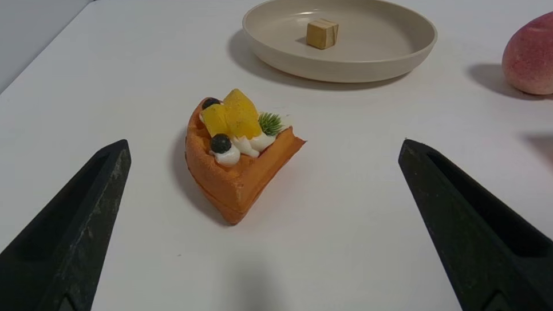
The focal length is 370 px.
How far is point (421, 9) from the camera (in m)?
0.54
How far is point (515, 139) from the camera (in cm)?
29.7
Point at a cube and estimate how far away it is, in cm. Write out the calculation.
Location: (322, 34)
Edge pixels: (306, 32), (336, 36)
Size in the image = √((336 − 306)² + (36 − 32)²) = 30 px
Actual size ≈ 3.5 cm
Depth = focal length × actual size ÷ size in the image = 370 × 3.5 ÷ 30 = 43.2 cm
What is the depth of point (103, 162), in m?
0.10
